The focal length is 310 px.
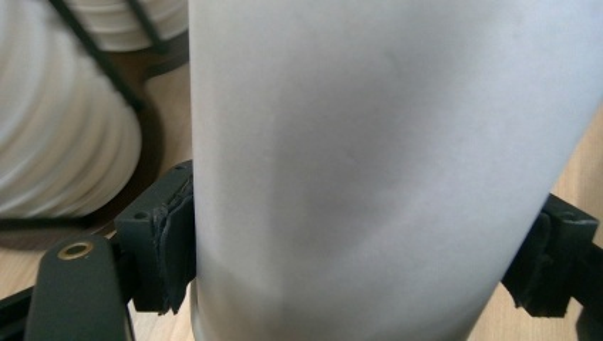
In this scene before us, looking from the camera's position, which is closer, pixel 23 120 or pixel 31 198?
pixel 23 120

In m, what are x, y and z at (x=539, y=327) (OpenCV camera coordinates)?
(0.132, 0.087, 0.170)

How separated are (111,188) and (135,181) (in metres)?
0.014

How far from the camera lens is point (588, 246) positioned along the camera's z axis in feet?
0.198

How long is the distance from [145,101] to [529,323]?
246 millimetres

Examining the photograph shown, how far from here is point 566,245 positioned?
0.200 ft

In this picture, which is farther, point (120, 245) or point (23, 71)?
point (23, 71)

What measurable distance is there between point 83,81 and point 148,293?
0.302 feet

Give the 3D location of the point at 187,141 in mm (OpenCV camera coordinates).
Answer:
(-65, -17, 176)

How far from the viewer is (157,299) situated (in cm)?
6.2

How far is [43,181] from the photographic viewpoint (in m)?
0.107

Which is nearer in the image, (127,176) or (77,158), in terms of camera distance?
(77,158)

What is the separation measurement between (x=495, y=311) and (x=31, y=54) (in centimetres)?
23.1

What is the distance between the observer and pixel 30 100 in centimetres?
8.9

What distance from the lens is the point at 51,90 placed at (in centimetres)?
9.7

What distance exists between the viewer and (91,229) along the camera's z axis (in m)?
0.146

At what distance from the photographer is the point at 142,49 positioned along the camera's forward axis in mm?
173

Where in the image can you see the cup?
(384, 164)
